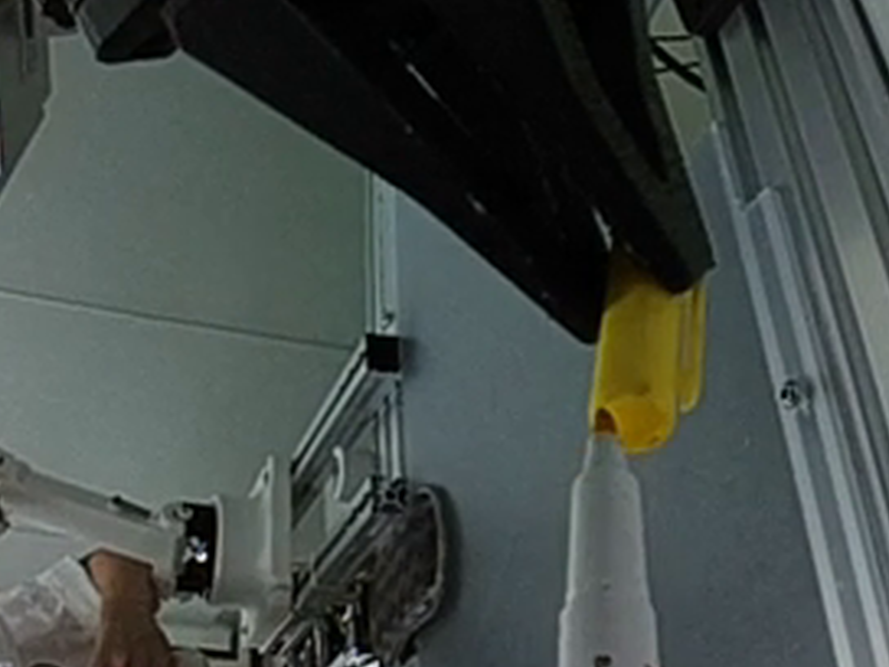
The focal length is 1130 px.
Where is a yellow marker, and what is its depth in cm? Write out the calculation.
Location: (652, 341)
Endpoints: (601, 350), (701, 365)
Size in the image = sqrt((701 - 601)**2 + (365 - 350)**2) = 101 px
Real size ~ 1.4 cm
Distance from the camera = focal length * real size / size in the image = 1130 * 1.4 / 101 = 15.7 cm
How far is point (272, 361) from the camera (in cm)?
193.1
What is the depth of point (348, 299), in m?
1.833
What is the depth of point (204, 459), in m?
2.188
